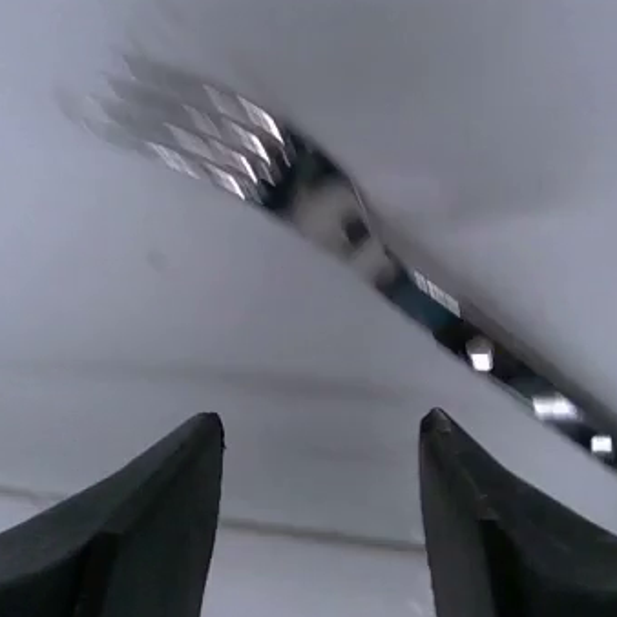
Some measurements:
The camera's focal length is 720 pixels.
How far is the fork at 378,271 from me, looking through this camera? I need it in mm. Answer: 188mm.
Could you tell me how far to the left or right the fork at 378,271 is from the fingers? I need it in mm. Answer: Right: 14mm.
